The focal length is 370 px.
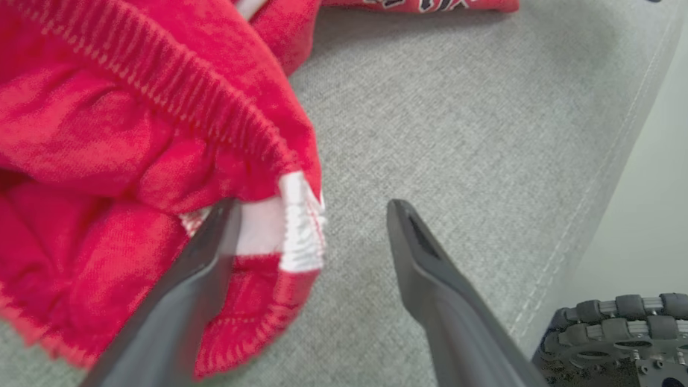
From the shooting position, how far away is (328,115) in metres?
0.131

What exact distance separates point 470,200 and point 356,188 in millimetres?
43

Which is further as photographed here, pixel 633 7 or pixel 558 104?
pixel 633 7

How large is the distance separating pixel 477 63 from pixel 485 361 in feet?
0.461

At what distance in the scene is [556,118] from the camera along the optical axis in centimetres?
17.1

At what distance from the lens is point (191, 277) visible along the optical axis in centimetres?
7.3

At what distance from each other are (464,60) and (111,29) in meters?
0.142

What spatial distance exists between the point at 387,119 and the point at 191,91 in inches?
2.91

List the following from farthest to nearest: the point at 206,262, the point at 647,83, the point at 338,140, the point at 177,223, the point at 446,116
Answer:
the point at 647,83 → the point at 446,116 → the point at 338,140 → the point at 177,223 → the point at 206,262

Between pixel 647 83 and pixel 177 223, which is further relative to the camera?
pixel 647 83

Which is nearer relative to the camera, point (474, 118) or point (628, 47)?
point (474, 118)

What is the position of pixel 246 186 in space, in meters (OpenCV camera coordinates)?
(-0.028, -0.002, 0.104)

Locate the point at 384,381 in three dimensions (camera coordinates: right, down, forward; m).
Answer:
(0.011, 0.051, 0.100)

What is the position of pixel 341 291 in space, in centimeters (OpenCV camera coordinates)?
(-0.1, 2.8, 10.6)

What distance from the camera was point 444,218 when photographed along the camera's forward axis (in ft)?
0.421

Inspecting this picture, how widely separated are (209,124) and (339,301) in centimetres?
6.2

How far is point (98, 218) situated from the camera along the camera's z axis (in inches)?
3.77

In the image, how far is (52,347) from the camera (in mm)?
75

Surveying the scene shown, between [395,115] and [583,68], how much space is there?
0.122 metres

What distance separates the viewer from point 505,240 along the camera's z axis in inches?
5.21

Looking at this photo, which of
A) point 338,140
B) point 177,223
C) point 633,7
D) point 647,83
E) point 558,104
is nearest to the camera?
point 177,223

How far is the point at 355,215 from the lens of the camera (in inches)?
4.62

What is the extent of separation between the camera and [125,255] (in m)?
0.092
